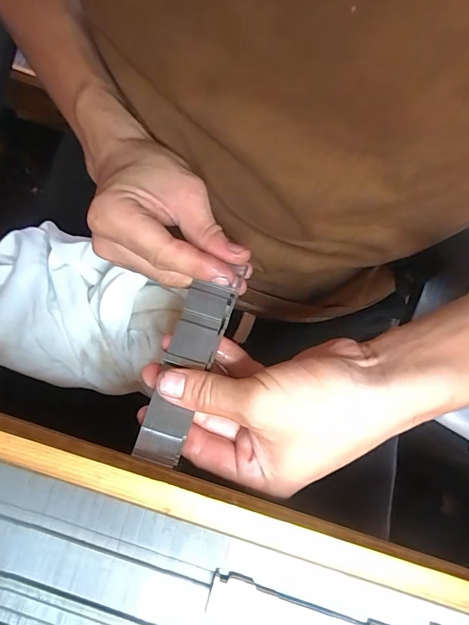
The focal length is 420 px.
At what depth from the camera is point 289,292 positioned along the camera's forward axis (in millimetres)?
412

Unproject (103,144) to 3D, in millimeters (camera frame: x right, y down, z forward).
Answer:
(-95, -117, 310)

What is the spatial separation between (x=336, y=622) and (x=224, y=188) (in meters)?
0.288

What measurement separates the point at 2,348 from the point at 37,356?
0.034 meters

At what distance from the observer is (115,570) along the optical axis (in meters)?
0.186

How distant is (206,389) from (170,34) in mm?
189

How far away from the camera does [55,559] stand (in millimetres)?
185

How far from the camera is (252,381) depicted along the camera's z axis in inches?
8.47

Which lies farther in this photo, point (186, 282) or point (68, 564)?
point (186, 282)

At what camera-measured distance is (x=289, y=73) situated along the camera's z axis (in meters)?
0.237

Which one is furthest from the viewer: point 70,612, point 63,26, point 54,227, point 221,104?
point 54,227

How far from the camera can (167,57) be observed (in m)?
0.256

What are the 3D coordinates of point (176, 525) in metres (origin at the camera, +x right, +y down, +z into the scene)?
(-0.030, 0.110, 0.198)

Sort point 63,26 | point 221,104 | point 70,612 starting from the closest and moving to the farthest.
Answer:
point 70,612 < point 221,104 < point 63,26

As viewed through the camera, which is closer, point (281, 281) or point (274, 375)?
point (274, 375)

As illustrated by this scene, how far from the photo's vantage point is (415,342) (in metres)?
0.228

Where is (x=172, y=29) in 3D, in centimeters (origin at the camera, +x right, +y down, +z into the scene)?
(-3.5, -14.4, 23.9)

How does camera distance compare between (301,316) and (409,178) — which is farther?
(301,316)

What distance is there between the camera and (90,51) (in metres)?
0.329

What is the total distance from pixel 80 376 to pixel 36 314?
2.89 inches

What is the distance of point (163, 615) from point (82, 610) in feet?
0.131

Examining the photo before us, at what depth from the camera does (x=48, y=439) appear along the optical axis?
215mm

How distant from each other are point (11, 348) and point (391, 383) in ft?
1.096
